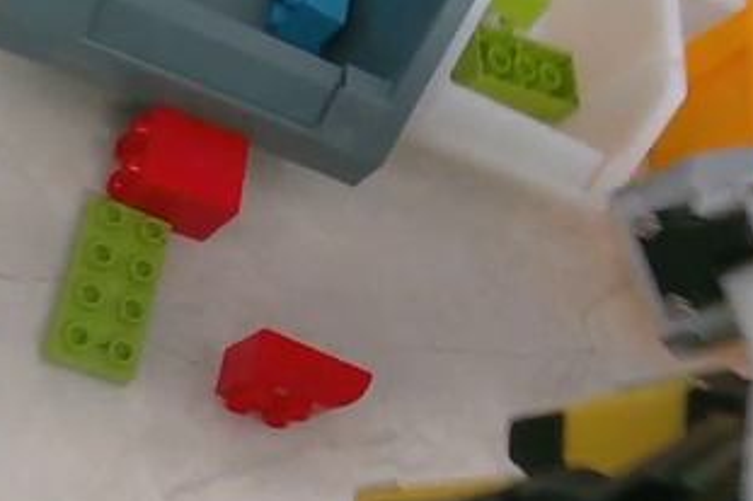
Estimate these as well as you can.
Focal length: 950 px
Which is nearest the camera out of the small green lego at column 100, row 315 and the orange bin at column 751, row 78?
Closer: the small green lego

